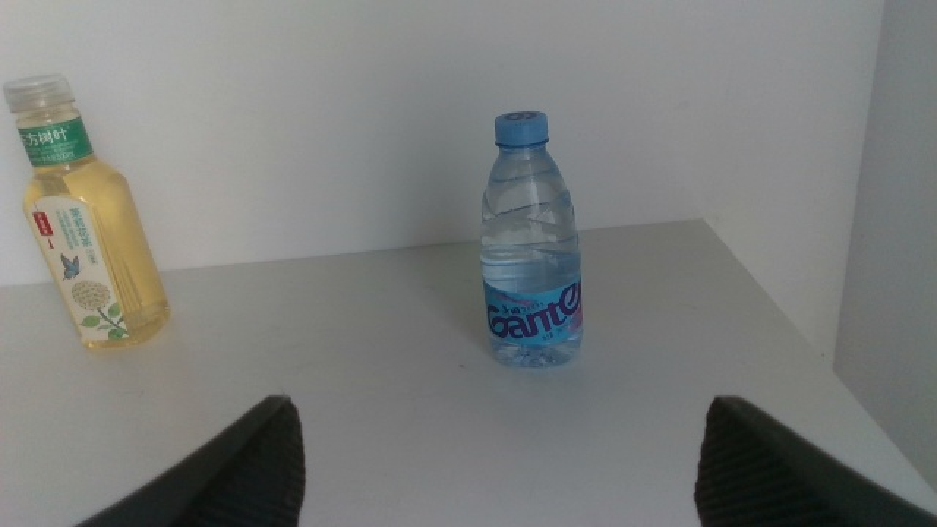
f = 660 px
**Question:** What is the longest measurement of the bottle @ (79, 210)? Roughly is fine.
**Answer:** 205 mm

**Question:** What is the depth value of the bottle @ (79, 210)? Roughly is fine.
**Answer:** 475 mm

